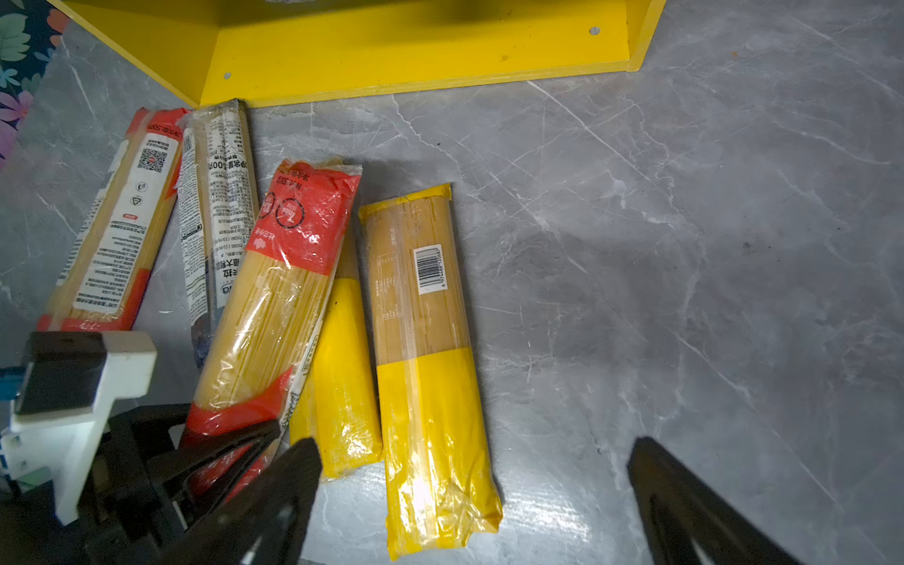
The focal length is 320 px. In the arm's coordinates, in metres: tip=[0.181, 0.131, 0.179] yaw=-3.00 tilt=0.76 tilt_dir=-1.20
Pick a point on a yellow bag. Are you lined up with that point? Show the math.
Yellow bag: pixel (444, 503)
Going straight down, the gripper lands at: (514, 395)
Offset right in the picture ≈ -0.050 m
Offset up in the picture ≈ -0.065 m
Picture right, in the arm's axes = (cos(yaw), sin(yaw)) = (cos(-3.00), sin(-3.00)) = (-0.990, -0.141)
Picture up, in the arm's axes = (-sin(yaw), cos(yaw)) = (0.141, -0.990)
Move = offset right * picture right + offset up * picture up = -0.050 * (-0.990, -0.141) + (-0.065) * (0.141, -0.990) = (0.040, 0.071) m
Target = tip + move = (0.181, 0.131) + (0.040, 0.071) = (0.221, 0.202) m
Length of the move = sqrt(0.040^2 + 0.071^2) = 0.081 m
Lined up (within 0.02 m)? 0.081 >= 0.02, so no
